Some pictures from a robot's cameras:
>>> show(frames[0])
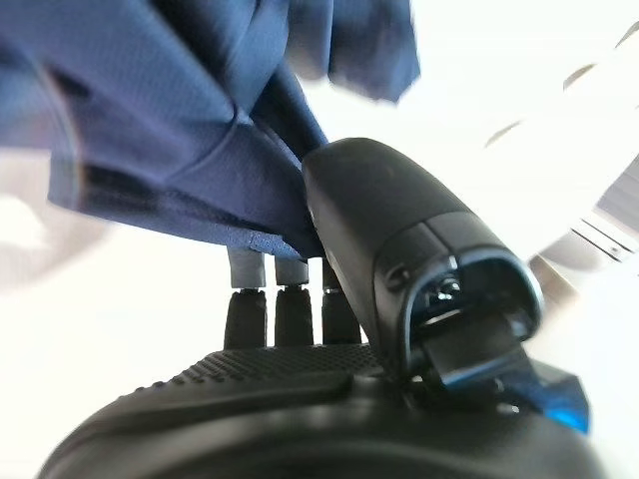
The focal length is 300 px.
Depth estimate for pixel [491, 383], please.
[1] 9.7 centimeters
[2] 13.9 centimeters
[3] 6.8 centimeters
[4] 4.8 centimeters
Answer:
4
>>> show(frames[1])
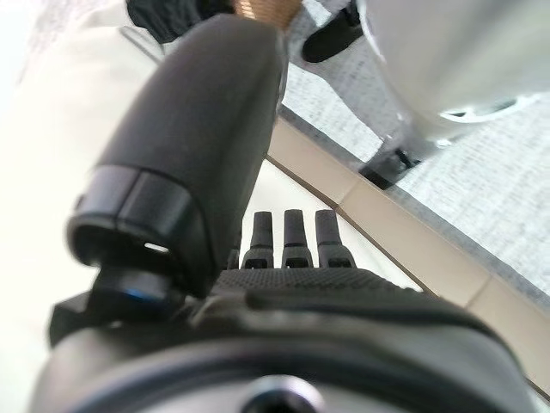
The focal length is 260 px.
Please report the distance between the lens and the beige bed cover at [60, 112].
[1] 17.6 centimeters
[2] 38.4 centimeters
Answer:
2
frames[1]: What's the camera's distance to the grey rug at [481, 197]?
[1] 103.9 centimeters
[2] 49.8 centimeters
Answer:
2
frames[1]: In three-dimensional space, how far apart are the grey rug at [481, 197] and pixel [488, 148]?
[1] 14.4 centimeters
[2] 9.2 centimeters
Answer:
2
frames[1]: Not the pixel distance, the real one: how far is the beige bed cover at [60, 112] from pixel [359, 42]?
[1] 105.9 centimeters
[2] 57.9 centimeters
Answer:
2
